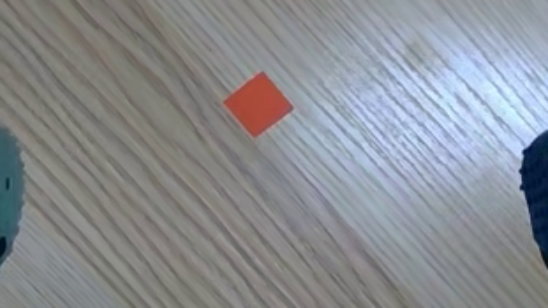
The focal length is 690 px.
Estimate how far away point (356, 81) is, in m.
0.281
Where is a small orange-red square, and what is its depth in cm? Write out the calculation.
Position in the image: (258, 104)
Edges: (239, 120), (278, 89)
Size in the image = √((278 - 239)² + (120 - 89)²) = 50 px
True size ≈ 1.9 cm
Depth = focal length · true size / size in the image = 690 · 1.9 / 50 = 26.2 cm
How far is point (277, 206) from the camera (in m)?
0.265
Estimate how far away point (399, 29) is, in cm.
28.9
